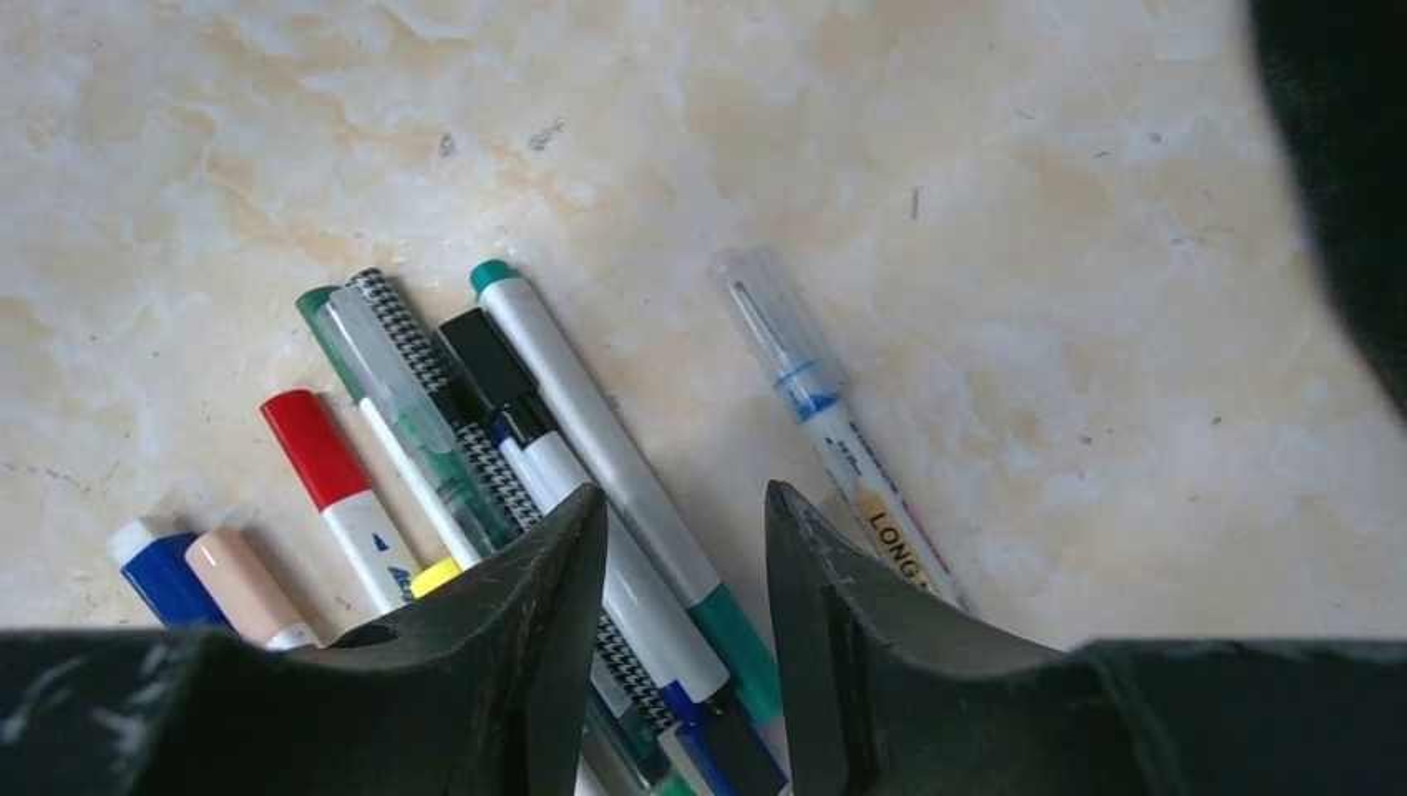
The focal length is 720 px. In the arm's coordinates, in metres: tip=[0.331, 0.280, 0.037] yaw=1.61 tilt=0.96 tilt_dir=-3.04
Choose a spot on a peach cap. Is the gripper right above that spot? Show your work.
Peach cap: at (243, 581)
Where the gripper would land: (693, 497)
Gap right in the image ~ -0.109 m
Gap up in the image ~ -0.022 m
Image right, in the arm's axes = (cos(yaw), sin(yaw)) = (cos(1.61), sin(1.61)) = (-0.039, 0.999)
Image up, in the arm's axes = (-sin(yaw), cos(yaw)) = (-0.999, -0.039)
Move = gap right * image right + gap up * image up = -0.109 * (-0.039, 0.999) + (-0.022) * (-0.999, -0.039) = (0.026, -0.108) m
Goal = tip + move = (0.331, 0.280) + (0.026, -0.108) = (0.357, 0.172) m
Length of the move = sqrt(0.026**2 + (-0.108)**2) = 0.111 m
Lined up (within 0.02 m)? 0.111 >= 0.02, so no
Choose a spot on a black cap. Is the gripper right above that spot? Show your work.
Black cap: at (490, 365)
Where the gripper would land: (693, 497)
Gap right in the image ~ -0.044 m
Gap up in the image ~ 0.029 m
Image right, in the arm's axes = (cos(yaw), sin(yaw)) = (cos(1.61), sin(1.61)) = (-0.039, 0.999)
Image up, in the arm's axes = (-sin(yaw), cos(yaw)) = (-0.999, -0.039)
Move = gap right * image right + gap up * image up = -0.044 * (-0.039, 0.999) + 0.029 * (-0.999, -0.039) = (-0.027, -0.045) m
Goal = tip + move = (0.331, 0.280) + (-0.027, -0.045) = (0.304, 0.235) m
Length of the move = sqrt((-0.027)**2 + (-0.045)**2) = 0.052 m
Lined up (within 0.02 m)? 0.052 >= 0.02, so no
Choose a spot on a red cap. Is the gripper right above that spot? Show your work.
Red cap: at (307, 440)
Where the gripper would land: (693, 497)
Gap right in the image ~ -0.093 m
Gap up in the image ~ 0.013 m
Image right, in the arm's axes = (cos(yaw), sin(yaw)) = (cos(1.61), sin(1.61)) = (-0.039, 0.999)
Image up, in the arm's axes = (-sin(yaw), cos(yaw)) = (-0.999, -0.039)
Move = gap right * image right + gap up * image up = -0.093 * (-0.039, 0.999) + 0.013 * (-0.999, -0.039) = (-0.009, -0.093) m
Goal = tip + move = (0.331, 0.280) + (-0.009, -0.093) = (0.322, 0.187) m
Length of the move = sqrt((-0.009)**2 + (-0.093)**2) = 0.093 m
Lined up (within 0.02 m)? 0.093 >= 0.02, so no
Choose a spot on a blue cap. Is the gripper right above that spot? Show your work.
Blue cap: at (161, 572)
Where the gripper would land: (693, 497)
Gap right in the image ~ -0.127 m
Gap up in the image ~ -0.019 m
Image right, in the arm's axes = (cos(yaw), sin(yaw)) = (cos(1.61), sin(1.61)) = (-0.039, 0.999)
Image up, in the arm's axes = (-sin(yaw), cos(yaw)) = (-0.999, -0.039)
Move = gap right * image right + gap up * image up = -0.127 * (-0.039, 0.999) + (-0.019) * (-0.999, -0.039) = (0.024, -0.126) m
Goal = tip + move = (0.331, 0.280) + (0.024, -0.126) = (0.355, 0.154) m
Length of the move = sqrt(0.024**2 + (-0.126)**2) = 0.128 m
Lined up (within 0.02 m)? 0.128 >= 0.02, so no
